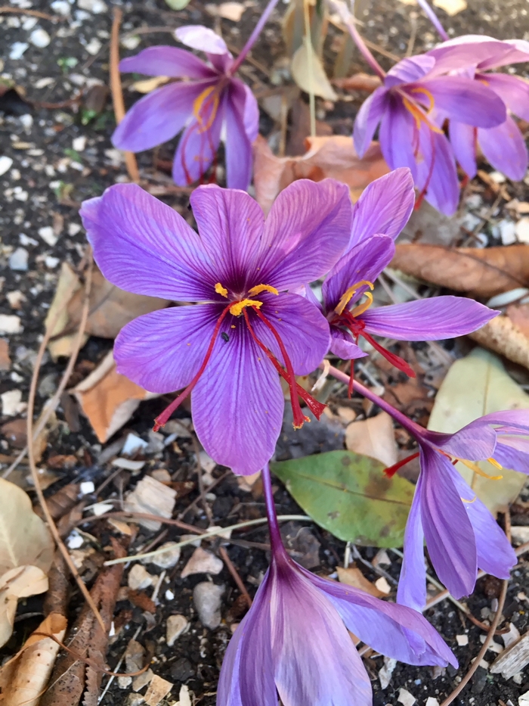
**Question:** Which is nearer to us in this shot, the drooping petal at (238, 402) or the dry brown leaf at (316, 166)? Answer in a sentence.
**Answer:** It looks like the drooping petal is nearer.

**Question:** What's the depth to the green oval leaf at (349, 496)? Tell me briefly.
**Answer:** 0.246 metres or so.

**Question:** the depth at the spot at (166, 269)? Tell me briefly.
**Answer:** Approximately 0.203 metres.

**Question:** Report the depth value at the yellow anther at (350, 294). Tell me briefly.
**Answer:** Around 0.201 metres.

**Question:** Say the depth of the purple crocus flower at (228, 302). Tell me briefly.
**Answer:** Estimated at 0.215 metres.

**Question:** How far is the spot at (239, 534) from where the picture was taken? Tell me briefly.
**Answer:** Somewhere near 0.249 metres.

